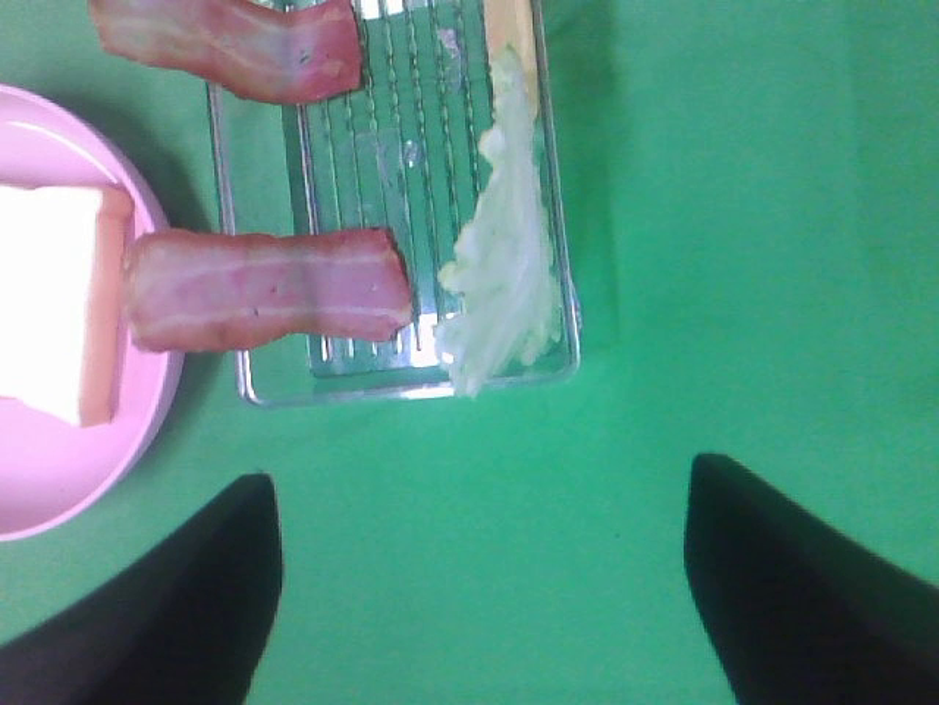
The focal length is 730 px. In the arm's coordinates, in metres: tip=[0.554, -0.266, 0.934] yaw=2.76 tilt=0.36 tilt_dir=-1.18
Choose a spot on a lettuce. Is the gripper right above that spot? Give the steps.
Lettuce: pixel (501, 272)
Going straight down, the gripper lands at: (574, 351)
Error right in the picture ≈ -0.015 m
Error up in the picture ≈ 0.036 m
Picture right, in the arm's axes = (cos(yaw), sin(yaw)) = (cos(2.76), sin(2.76)) = (-0.928, 0.372)
Picture up, in the arm's axes = (-sin(yaw), cos(yaw)) = (-0.372, -0.928)
Move = error right × picture right + error up × picture up = -0.015 × (-0.928, 0.372) + 0.036 × (-0.372, -0.928) = (0.001, -0.039) m
Goal = tip + move = (0.554, -0.266) + (0.001, -0.039) = (0.555, -0.305) m
Distance to move = √(0.001² + (-0.039)²) = 0.039 m
Lined up (within 0.02 m)? 0.039 ≥ 0.02, so no
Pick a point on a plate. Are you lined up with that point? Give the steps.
Plate: pixel (56, 466)
Going straight down, the gripper lands at: (574, 351)
Error right in the picture ≈ -0.248 m
Error up in the picture ≈ -0.064 m
Picture right, in the arm's axes = (cos(yaw), sin(yaw)) = (cos(2.76), sin(2.76)) = (-0.928, 0.372)
Picture up, in the arm's axes = (-sin(yaw), cos(yaw)) = (-0.372, -0.928)
Move = error right × picture right + error up × picture up = -0.248 × (-0.928, 0.372) + (-0.064) × (-0.372, -0.928) = (0.254, -0.033) m
Goal = tip + move = (0.554, -0.266) + (0.254, -0.033) = (0.808, -0.299) m
Distance to move = √(0.254² + (-0.033)²) = 0.256 m
Lined up (within 0.02 m)? 0.256 ≥ 0.02, so no
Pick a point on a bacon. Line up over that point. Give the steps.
Bacon: pixel (269, 55)
Going straight down, the gripper lands at: (574, 351)
Error right in the picture ≈ -0.133 m
Error up in the picture ≈ 0.124 m
Picture right, in the arm's axes = (cos(yaw), sin(yaw)) = (cos(2.76), sin(2.76)) = (-0.928, 0.372)
Picture up, in the arm's axes = (-sin(yaw), cos(yaw)) = (-0.372, -0.928)
Move = error right × picture right + error up × picture up = -0.133 × (-0.928, 0.372) + 0.124 × (-0.372, -0.928) = (0.077, -0.165) m
Goal = tip + move = (0.554, -0.266) + (0.077, -0.165) = (0.631, -0.431) m
Distance to move = √(0.077² + (-0.165)²) = 0.182 m
Lined up already (within 0.02 m)? 0.182 ≥ 0.02, so no
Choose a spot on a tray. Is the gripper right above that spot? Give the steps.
Tray: pixel (379, 154)
Going straight down, the gripper lands at: (574, 351)
Error right in the picture ≈ -0.090 m
Error up in the picture ≈ 0.084 m
Picture right, in the arm's axes = (cos(yaw), sin(yaw)) = (cos(2.76), sin(2.76)) = (-0.928, 0.372)
Picture up, in the arm's axes = (-sin(yaw), cos(yaw)) = (-0.372, -0.928)
Move = error right × picture right + error up × picture up = -0.090 × (-0.928, 0.372) + 0.084 × (-0.372, -0.928) = (0.052, -0.111) m
Goal = tip + move = (0.554, -0.266) + (0.052, -0.111) = (0.606, -0.377) m
Distance to move = √(0.052² + (-0.111)²) = 0.123 m
Lined up (within 0.02 m)? 0.123 ≥ 0.02, so no
